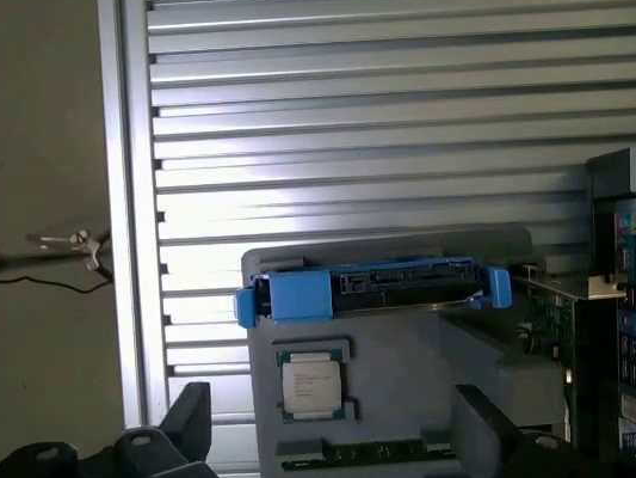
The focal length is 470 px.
Give me the range from the camera to the grey holder located at (389, 348). Use meters.
Answer:
0.354
How far away from the viewer does the spot at pixel (520, 148) sit, in meters?
Answer:
0.362
Tell me the distance from the viewpoint to the spot at pixel (421, 350). Use meters.
Answer:
0.354
i need the depth for the spot at pixel (590, 47)
Use meters.
Answer:
0.362
what's the real distance the grey holder located at (389, 348) to the spot at pixel (469, 251)
Use meters.
Answer:
0.094
What's the camera depth reading for the spot at pixel (408, 387), in meters?
Answer:
0.355
How far from the spot at pixel (590, 47) is the spot at pixel (421, 350), in meters?
Answer:
0.258
